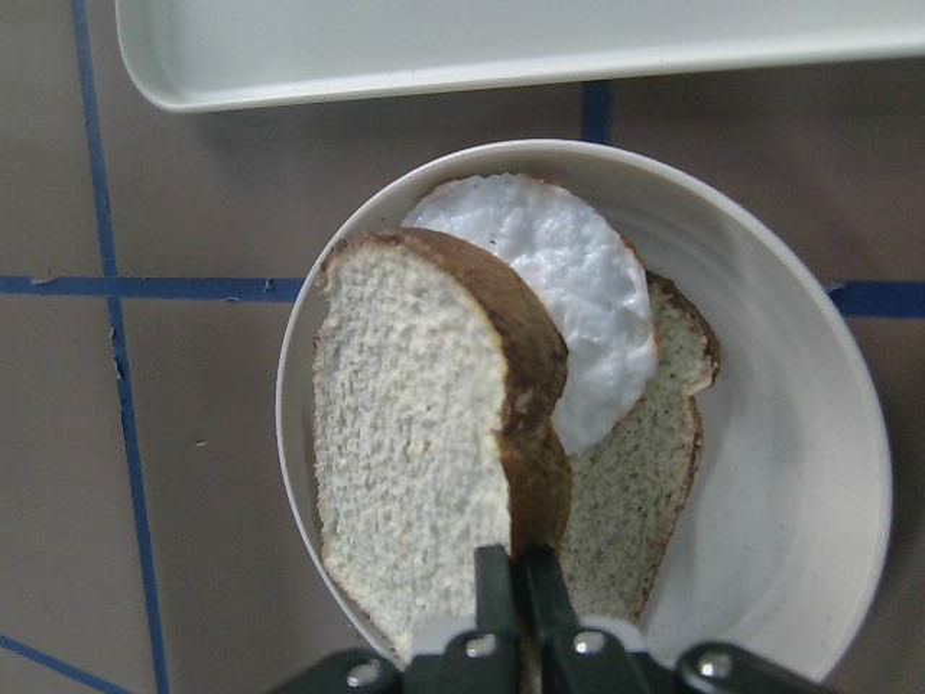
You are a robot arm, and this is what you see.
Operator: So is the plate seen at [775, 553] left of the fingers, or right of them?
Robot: Confirmed: right.
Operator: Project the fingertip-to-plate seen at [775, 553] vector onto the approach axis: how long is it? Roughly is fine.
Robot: Around 38 mm forward.
